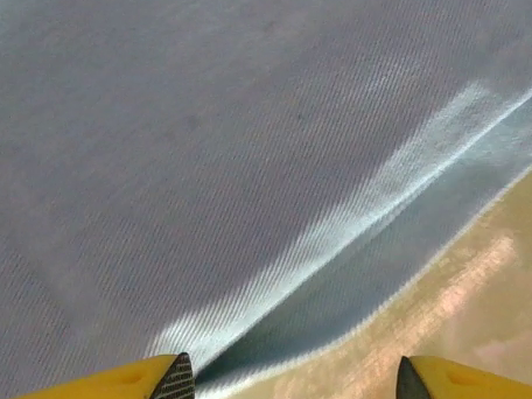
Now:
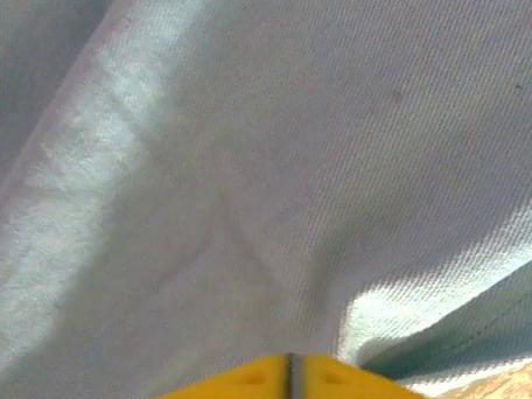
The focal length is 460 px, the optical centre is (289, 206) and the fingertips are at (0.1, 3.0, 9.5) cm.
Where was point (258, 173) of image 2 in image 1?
[49, 190]
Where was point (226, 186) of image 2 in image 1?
[11, 202]
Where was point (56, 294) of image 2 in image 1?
out of view
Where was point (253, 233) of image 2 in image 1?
[43, 254]
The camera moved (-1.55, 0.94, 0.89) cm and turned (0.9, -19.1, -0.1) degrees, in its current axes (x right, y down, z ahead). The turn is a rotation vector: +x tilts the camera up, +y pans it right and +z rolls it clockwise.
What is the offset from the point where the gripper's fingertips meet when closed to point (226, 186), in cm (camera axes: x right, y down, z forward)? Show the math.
Same point in image 1: (11, 202)
Lens distortion: small, but the parallax is too slight for a reliable depth
Estimated depth ≈ 16.7 cm
Right of the camera = (x - centre x) × depth / focal length = (226 - 289) × 16.7 / 460 = -2.3 cm
Down from the camera = (y - centre y) × depth / focal length = (186 - 206) × 16.7 / 460 = -0.7 cm
From the fingertips = (right, down, depth) - fingertips = (-2.3, -0.7, 16.7) - (0.1, 3.0, 9.5) = (-2.4, -3.7, 7.2) cm
Between the fingers? no
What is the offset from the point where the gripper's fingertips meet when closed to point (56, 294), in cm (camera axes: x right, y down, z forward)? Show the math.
Same point in image 1: out of view, so can't triangulate
Estimated depth ≈ 18.6 cm
Right of the camera = (x - centre x) × depth / focal length = (56 - 289) × 18.6 / 460 = -9.4 cm
Down from the camera = (y - centre y) × depth / focal length = (294 - 206) × 18.6 / 460 = 3.6 cm
From the fingertips = (right, down, depth) - fingertips = (-9.4, 3.6, 18.6) - (0.1, 3.0, 9.5) = (-9.5, 0.6, 9.1) cm
Between the fingers? no
